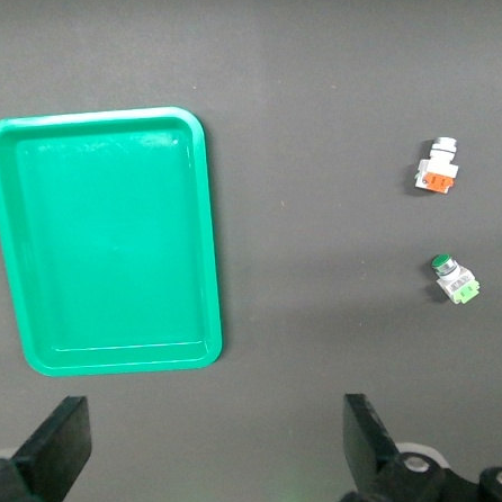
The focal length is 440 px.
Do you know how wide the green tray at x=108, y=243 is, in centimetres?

Something like 26.8 cm.

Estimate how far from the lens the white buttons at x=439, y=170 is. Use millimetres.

The camera is 519 mm from the white buttons at x=439, y=170.

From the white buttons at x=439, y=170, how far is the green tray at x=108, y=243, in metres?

Around 0.422 m, point to point.

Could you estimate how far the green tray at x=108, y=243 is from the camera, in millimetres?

Estimated at 568 mm.

